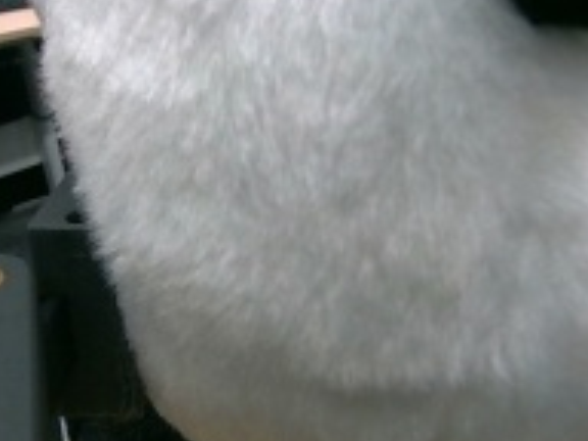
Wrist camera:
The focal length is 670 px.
### distance from camera to the spot at (x=359, y=173)?
55 millimetres

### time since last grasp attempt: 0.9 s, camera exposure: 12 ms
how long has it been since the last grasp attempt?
it's been 0.9 s.

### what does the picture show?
a close-up of something covered in fluffy whitish-grey fur, with some dark objects along the left side.

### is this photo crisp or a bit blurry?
it's a bit blurry.

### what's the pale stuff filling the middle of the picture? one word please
fur

### What distance separates the spot at (x=359, y=173) from the spot at pixel (x=99, y=356)?
47 millimetres

